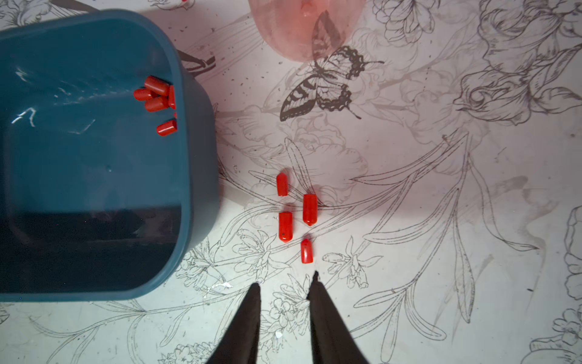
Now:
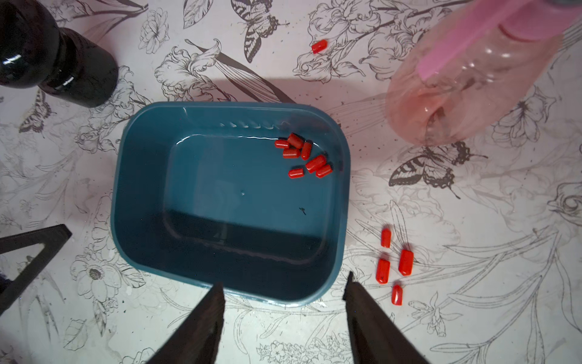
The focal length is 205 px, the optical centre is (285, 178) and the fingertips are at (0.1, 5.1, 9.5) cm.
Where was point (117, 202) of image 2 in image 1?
out of view
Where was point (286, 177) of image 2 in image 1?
[156, 136]
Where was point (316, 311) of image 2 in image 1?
[220, 296]
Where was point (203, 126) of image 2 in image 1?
[39, 89]
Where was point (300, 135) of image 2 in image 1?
[161, 77]
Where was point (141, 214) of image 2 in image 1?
out of view
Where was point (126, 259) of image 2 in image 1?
out of view
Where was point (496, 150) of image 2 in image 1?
[392, 51]
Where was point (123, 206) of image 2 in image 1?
out of view
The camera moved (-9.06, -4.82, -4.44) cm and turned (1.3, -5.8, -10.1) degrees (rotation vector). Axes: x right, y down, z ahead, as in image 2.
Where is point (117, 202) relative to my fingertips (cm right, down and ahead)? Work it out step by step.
Same point in image 1: out of view, so can't triangulate
Depth ≈ 22.6 cm
Right of the camera ≈ -18.6 cm
Down from the camera ≈ 2.5 cm
Offset = (right, down, depth) - fingertips = (-18.6, 2.5, 22.6) - (0.1, 5.1, 9.5) = (-18.7, -2.6, 13.1) cm
Between the fingers? no
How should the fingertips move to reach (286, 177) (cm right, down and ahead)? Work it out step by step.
Same point in image 1: (156, 136)
Lens distortion: small
With the camera's turn undone = (156, 136) rotated by (-1.3, 5.8, 10.1) degrees = (192, 124)
Disparity in x = 192 - 286 = -94 px
Pixels from centre = 192 - 285 = -93 px
Depth = (focal length * move right - pixels from centre * move ahead) / disparity = (205 * (-9.06) - (-93) * (-4.44)) / (-94) = (-1857.3 - 412.92) / (-94) = -2270.22 / (-94) = 24.2 cm
Right of the camera = (x - centre x) * depth / focal length = (286 - 285) * 24.2 / 205 = 0.1 cm
Down from the camera = (y - centre y) * depth / focal length = (177 - 178) * 24.2 / 205 = -0.1 cm
Offset = (right, down, depth) - fingertips = (0.1, -0.1, 24.2) - (0.1, 5.1, 9.5) = (0.0, -5.2, 14.7) cm
Between the fingers? no
